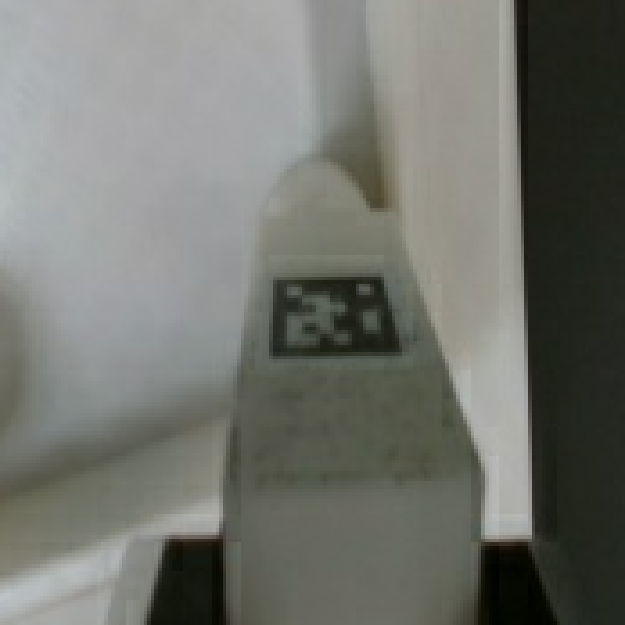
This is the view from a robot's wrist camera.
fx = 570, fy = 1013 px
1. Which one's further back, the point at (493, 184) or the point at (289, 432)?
The point at (493, 184) lies farther out.
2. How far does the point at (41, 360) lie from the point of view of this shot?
Its depth is about 15.4 cm.
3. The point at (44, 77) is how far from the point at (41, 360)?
Roughly 4.3 cm in a straight line.
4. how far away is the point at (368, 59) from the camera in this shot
14.5 cm, roughly.
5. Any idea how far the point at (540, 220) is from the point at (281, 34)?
Around 7.8 cm, point to point.
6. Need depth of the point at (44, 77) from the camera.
The point at (44, 77) sits about 13.9 cm away.
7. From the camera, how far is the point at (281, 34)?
Roughly 14.2 cm.
